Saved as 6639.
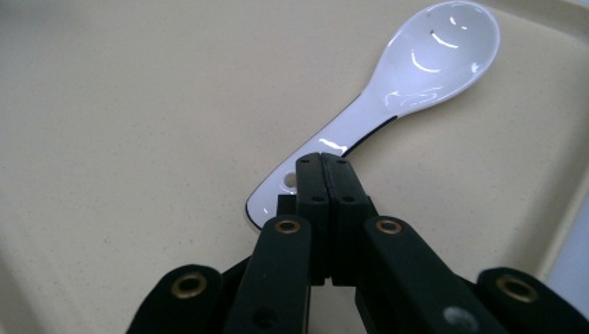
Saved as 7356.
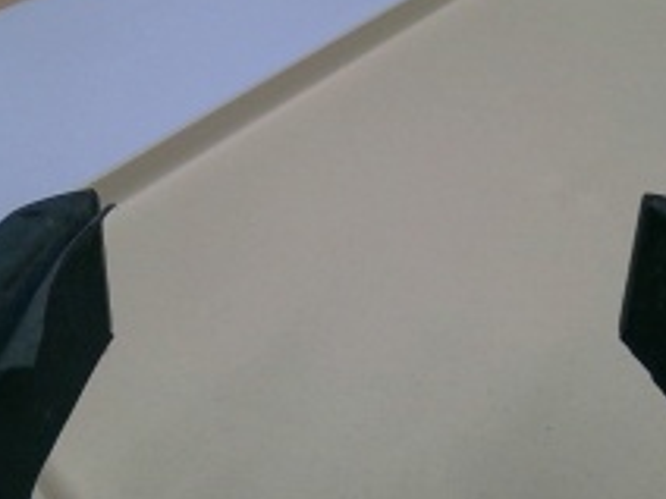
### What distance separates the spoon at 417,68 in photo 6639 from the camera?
14.5cm

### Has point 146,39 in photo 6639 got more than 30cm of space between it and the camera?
No

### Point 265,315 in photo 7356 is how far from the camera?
21.5cm

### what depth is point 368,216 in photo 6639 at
7.6cm

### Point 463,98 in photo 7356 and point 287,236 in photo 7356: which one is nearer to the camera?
Point 287,236 in photo 7356

